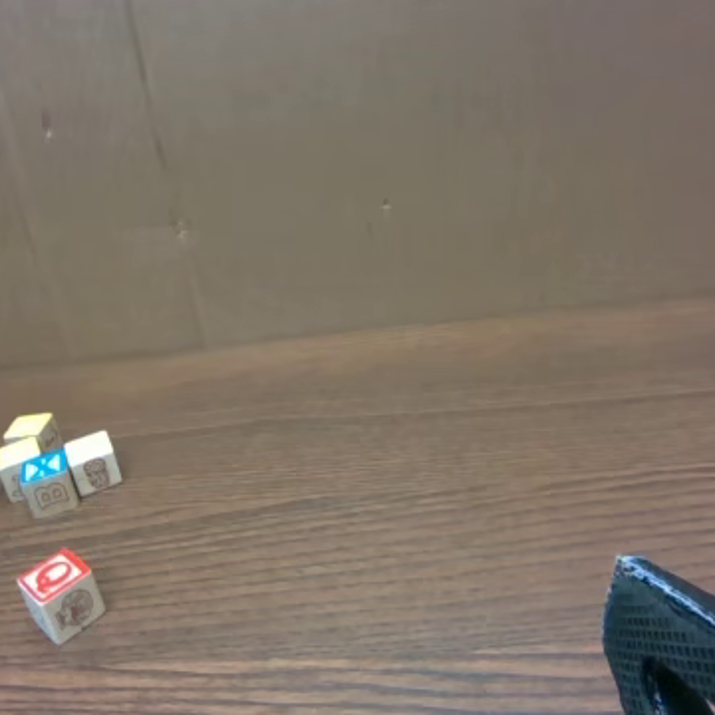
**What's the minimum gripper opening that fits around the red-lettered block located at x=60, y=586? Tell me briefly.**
That'd be about 0.035 m.

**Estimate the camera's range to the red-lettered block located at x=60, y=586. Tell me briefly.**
The depth is 0.332 m.

